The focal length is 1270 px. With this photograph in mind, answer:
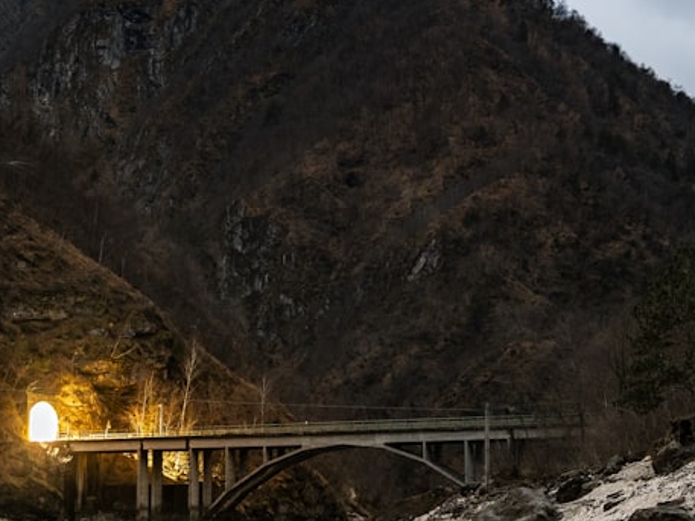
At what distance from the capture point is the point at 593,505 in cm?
5913

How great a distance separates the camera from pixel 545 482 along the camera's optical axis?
78.7 m

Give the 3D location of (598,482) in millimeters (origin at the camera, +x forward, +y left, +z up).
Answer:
(64107, -12677, -11243)

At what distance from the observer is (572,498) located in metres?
63.5

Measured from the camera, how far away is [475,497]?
77733 millimetres

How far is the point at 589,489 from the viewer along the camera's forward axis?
6367 centimetres

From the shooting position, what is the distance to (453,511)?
77.7 m

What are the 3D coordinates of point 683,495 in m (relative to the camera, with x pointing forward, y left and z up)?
(50.17, -13.28, -9.33)

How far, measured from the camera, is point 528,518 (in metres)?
61.6

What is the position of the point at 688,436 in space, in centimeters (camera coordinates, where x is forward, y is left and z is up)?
(5904, -1580, -821)

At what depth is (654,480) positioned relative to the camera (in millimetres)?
56377

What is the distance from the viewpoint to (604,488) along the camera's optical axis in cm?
6186
